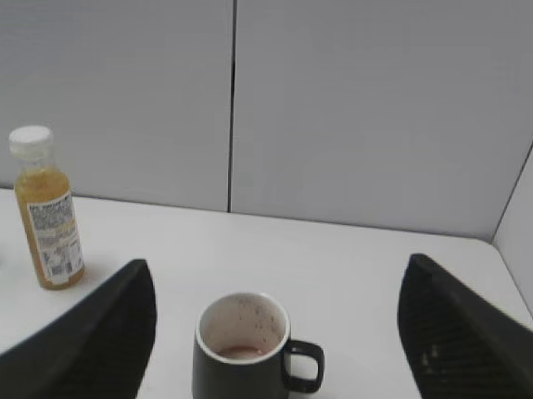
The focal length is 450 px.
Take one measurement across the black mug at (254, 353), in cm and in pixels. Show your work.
Physical span ≈ 10.4 cm
Opposite edges: (193, 397), (290, 329)
Span in pixels = √((290 - 193)² + (397 - 329)²) = 118 px
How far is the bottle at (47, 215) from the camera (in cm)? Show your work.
Physical span ≈ 18.2 cm
Opposite edges: (31, 126), (60, 288)
Span in pixels = √((60 - 31)² + (288 - 126)²) = 165 px
Distance from the camera = focal length × physical span / span in pixels = 450 × 18.2 / 165 = 49.6 cm
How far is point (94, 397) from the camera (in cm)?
8.4
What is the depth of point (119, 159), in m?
0.64
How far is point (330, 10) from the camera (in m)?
0.51
